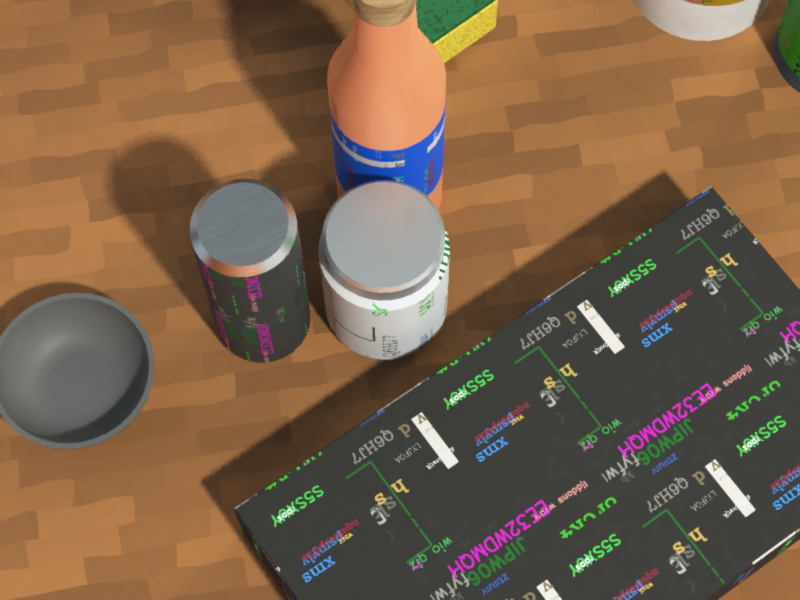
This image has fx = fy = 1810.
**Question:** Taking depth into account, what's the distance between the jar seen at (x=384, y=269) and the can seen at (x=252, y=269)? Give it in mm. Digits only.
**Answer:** 72

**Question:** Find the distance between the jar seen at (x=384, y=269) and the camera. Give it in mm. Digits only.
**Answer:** 916

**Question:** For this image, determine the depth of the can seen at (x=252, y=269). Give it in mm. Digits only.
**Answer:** 882

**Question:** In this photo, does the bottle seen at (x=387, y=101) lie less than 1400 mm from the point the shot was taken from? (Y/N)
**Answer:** Y

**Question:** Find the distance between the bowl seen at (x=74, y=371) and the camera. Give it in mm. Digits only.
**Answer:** 999

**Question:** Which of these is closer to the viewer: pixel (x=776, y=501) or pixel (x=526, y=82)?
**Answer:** pixel (x=776, y=501)

